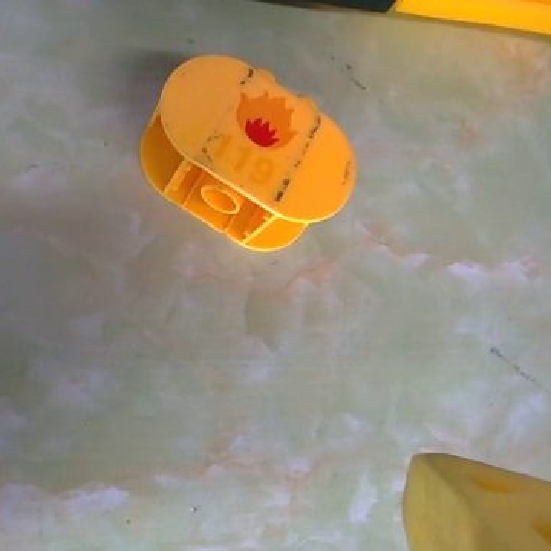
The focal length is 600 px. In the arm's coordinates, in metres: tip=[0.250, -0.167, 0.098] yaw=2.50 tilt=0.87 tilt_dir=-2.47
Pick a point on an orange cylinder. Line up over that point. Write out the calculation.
Orange cylinder: pixel (247, 152)
Going straight down, the gripper lands at: (111, 449)
Error right in the image: about 0.028 m
Error up in the image: about 0.082 m
Image right, in the arm's axes = (cos(yaw), sin(yaw)) = (cos(2.50), sin(2.50)) = (-0.801, 0.598)
Image up, in the arm's axes = (-sin(yaw), cos(yaw)) = (-0.598, -0.801)
Move = error right * image right + error up * image up = 0.028 * (-0.801, 0.598) + 0.082 * (-0.598, -0.801) = (-0.071, -0.049) m
Target = tip + move = (0.250, -0.167) + (-0.071, -0.049) = (0.179, -0.216) m
Length of the move = sqrt((-0.071)^2 + (-0.049)^2) = 0.086 m
Lined up to begin with (within 0.02 m)? 0.086 >= 0.02, so no
